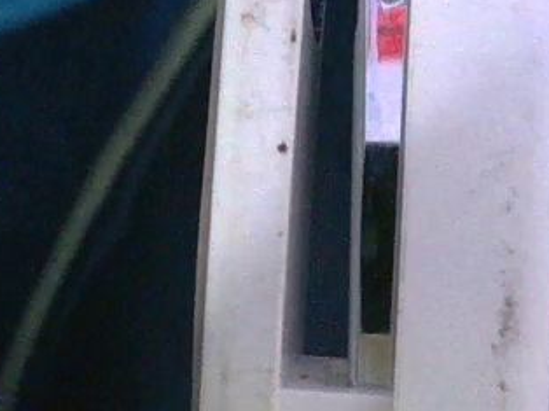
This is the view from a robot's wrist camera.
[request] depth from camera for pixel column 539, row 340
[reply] 0.065 meters or so.
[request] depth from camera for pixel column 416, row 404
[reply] 0.065 meters or so.
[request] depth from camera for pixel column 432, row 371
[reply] 0.065 meters or so.
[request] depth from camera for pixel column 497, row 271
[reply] 0.067 meters or so.
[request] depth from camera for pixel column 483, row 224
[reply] 0.067 meters or so.
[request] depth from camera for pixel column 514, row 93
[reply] 0.069 meters or so.
